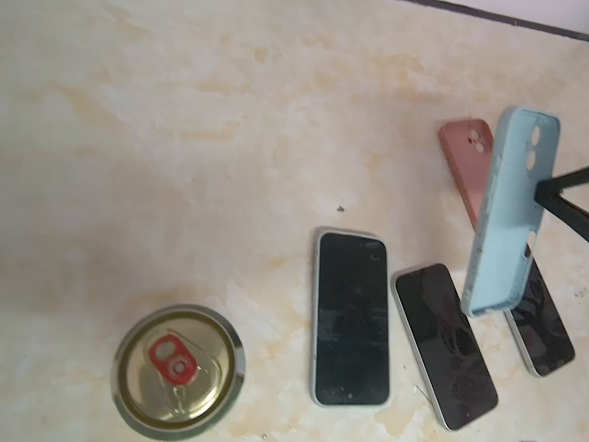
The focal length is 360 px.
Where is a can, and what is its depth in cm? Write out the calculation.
Position in the image: (178, 371)
Opposite edges: (149, 315), (206, 429)
Size in pixels = √((206 − 149)² + (429 − 315)²) = 127 px
Real size ≈ 5.9 cm
Distance = focal length × real size / size in pixels = 360 × 5.9 / 127 = 16.7 cm
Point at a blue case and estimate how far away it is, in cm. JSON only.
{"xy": [508, 222], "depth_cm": 27.9}
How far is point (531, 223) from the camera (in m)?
0.296
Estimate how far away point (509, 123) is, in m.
0.251
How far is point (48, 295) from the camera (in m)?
0.260
